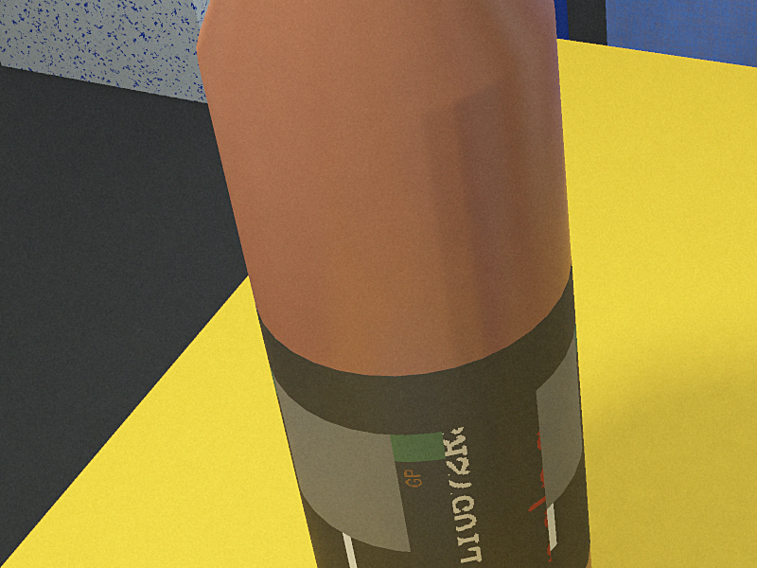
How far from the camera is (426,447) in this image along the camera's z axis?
0.408 metres

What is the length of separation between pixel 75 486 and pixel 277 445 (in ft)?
0.262

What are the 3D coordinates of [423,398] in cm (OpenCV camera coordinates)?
(1.2, 2.9, 39.6)

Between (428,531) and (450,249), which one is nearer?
(450,249)

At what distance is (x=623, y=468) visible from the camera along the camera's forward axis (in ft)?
1.861

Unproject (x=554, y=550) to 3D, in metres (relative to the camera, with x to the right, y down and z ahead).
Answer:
(0.052, 0.078, 0.454)

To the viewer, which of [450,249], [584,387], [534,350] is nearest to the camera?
[450,249]

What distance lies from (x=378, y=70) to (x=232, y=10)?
0.132ft

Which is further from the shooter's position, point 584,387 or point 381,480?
point 584,387

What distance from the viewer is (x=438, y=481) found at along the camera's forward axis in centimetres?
41.6

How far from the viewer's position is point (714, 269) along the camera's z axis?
2.122ft

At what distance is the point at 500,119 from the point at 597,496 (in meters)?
0.239

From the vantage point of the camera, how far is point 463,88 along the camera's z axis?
345 millimetres

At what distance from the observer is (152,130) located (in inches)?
89.94

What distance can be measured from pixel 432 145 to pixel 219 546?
10.19 inches

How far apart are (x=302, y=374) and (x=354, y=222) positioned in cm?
6.1

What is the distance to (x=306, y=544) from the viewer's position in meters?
0.559

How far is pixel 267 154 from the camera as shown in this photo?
1.180ft

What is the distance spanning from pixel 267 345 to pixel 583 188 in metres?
0.312

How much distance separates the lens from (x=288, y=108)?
0.347m

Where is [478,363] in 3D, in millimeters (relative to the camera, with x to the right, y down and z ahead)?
(25, 20, 393)

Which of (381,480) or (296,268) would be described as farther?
(381,480)

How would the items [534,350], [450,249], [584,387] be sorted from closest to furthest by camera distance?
[450,249] → [534,350] → [584,387]
